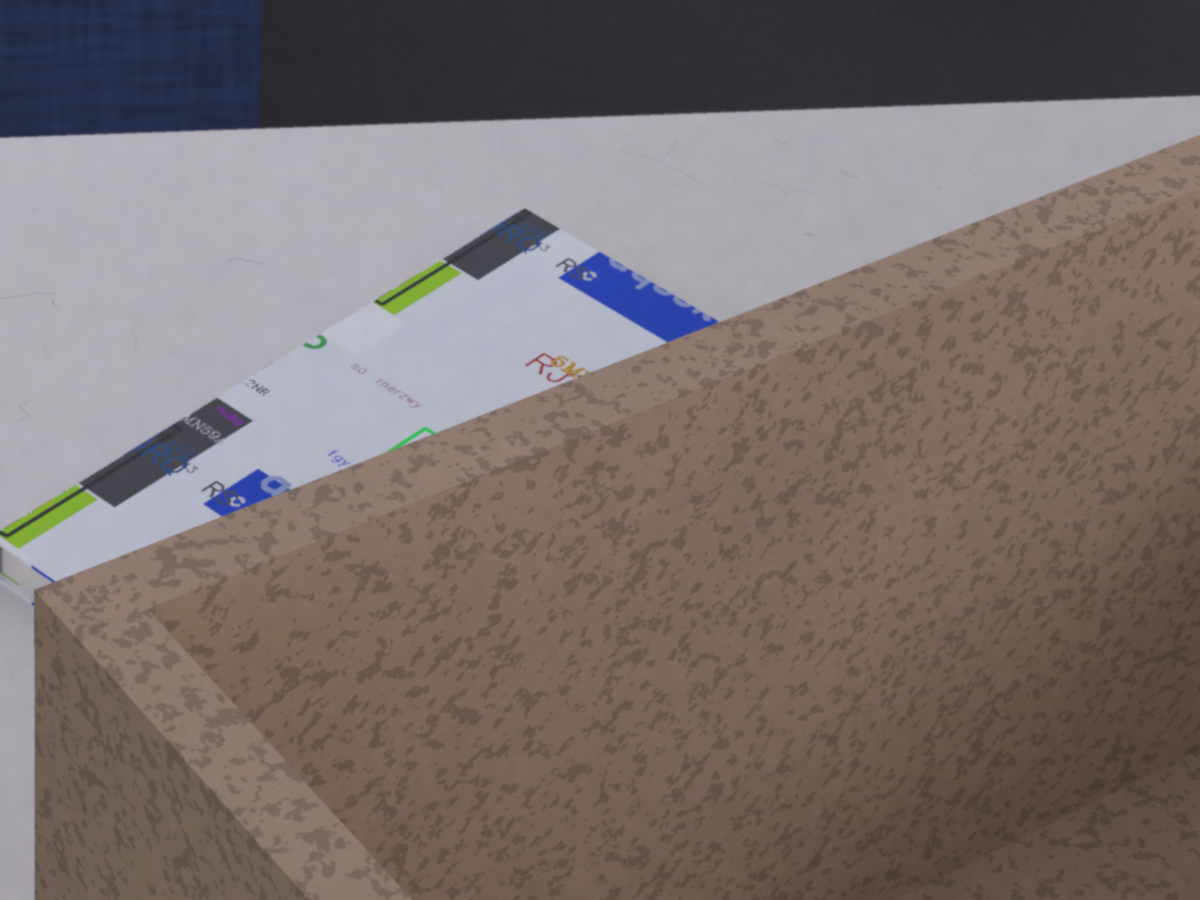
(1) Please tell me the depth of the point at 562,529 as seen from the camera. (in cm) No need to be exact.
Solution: 71
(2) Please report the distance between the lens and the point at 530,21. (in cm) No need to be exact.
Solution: 238
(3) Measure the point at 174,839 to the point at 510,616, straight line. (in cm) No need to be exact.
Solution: 9
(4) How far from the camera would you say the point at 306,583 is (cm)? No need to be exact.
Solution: 68
